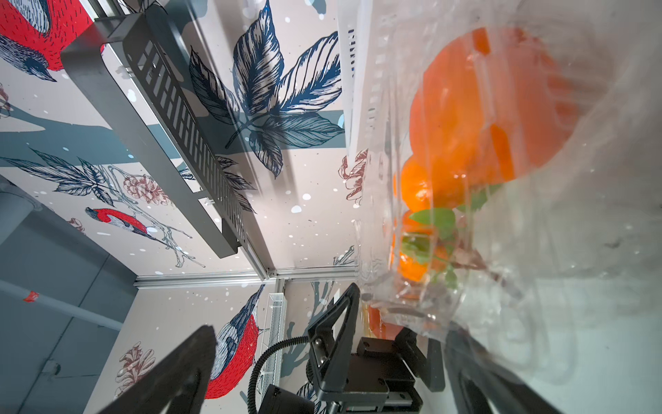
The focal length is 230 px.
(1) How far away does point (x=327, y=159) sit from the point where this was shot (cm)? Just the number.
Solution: 54.2
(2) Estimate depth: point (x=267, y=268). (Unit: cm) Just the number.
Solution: 92.0
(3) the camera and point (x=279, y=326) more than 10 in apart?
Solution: Yes
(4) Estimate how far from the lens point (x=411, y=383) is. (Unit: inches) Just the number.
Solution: 9.7
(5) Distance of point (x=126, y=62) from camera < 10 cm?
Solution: No
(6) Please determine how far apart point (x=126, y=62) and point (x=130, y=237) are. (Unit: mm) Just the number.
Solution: 728
